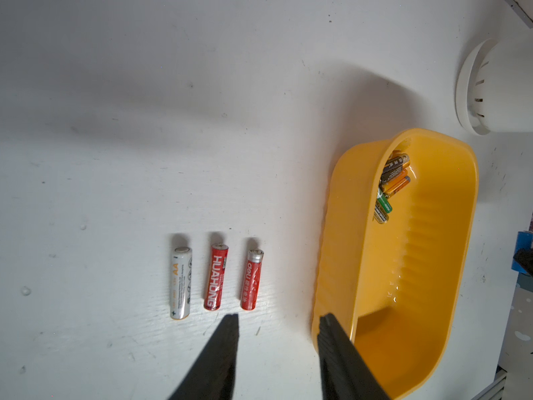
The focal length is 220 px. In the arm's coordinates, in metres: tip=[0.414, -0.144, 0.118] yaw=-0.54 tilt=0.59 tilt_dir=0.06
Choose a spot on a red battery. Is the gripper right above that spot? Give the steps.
Red battery: at (218, 249)
Spot straight below the gripper: (223, 250)
Error right in the image ≈ -0.004 m
Error up in the image ≈ 0.001 m
Image right, in the arm's axes = (cos(yaw), sin(yaw)) = (cos(-0.54), sin(-0.54)) = (0.858, -0.514)
Image up, in the arm's axes = (-sin(yaw), cos(yaw)) = (0.514, 0.858)
Move = error right × image right + error up × image up = -0.004 × (0.858, -0.514) + 0.001 × (0.514, 0.858) = (-0.003, 0.003) m
New position = tip + move = (0.414, -0.144) + (-0.003, 0.003) = (0.411, -0.141) m
Length of the move = √((-0.003)² + 0.003²) = 0.004 m
Lined up (within 0.02 m)? 0.004 < 0.02, so yes
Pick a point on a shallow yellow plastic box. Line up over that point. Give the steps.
Shallow yellow plastic box: at (391, 268)
Spot straight below the gripper: (223, 250)
Error right in the image ≈ 0.212 m
Error up in the image ≈ -0.064 m
Image right, in the arm's axes = (cos(yaw), sin(yaw)) = (cos(-0.54), sin(-0.54)) = (0.858, -0.514)
Image up, in the arm's axes = (-sin(yaw), cos(yaw)) = (0.514, 0.858)
Move = error right × image right + error up × image up = 0.212 × (0.858, -0.514) + (-0.064) × (0.514, 0.858) = (0.149, -0.164) m
New position = tip + move = (0.414, -0.144) + (0.149, -0.164) = (0.563, -0.308) m
Length of the move = √(0.149² + (-0.164)²) = 0.222 m
Lined up already (within 0.02 m)? 0.222 ≥ 0.02, so no
